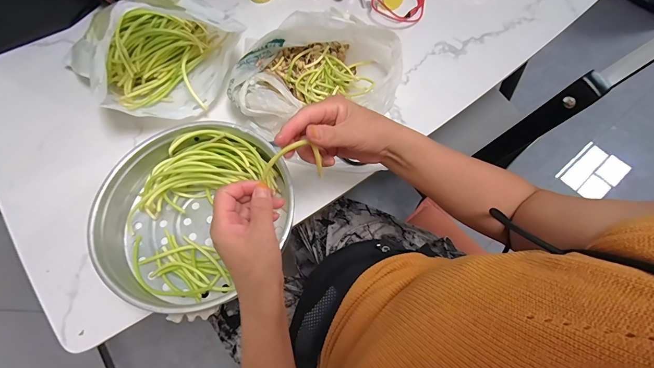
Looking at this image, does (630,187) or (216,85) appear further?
(630,187)

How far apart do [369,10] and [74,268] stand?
687 millimetres

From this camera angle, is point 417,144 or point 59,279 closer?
point 417,144

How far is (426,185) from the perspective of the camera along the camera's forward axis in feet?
1.193

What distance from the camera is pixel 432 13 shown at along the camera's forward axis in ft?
2.558

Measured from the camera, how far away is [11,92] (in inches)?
22.85

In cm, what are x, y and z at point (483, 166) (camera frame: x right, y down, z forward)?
(18.8, -2.1, 36.5)

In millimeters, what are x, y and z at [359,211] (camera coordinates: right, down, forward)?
(70, 60, 653)

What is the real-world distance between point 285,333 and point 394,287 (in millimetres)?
130

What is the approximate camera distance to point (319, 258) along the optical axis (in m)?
0.652

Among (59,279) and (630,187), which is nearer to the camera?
(59,279)

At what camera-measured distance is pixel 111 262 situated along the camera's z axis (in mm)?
396

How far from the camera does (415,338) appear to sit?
0.252 metres

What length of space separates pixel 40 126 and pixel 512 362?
755mm

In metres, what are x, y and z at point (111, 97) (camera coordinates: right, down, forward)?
(-0.342, -0.138, 0.492)

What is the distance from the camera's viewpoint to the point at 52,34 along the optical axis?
0.622 meters

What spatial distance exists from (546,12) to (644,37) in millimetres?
1590

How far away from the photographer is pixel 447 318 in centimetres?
24.7

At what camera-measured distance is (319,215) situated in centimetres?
67.7

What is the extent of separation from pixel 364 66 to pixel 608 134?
1461mm

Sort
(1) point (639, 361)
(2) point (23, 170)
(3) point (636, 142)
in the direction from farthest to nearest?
(3) point (636, 142)
(2) point (23, 170)
(1) point (639, 361)

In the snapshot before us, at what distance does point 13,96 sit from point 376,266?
28.50 inches

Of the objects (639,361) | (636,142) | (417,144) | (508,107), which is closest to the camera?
(639,361)
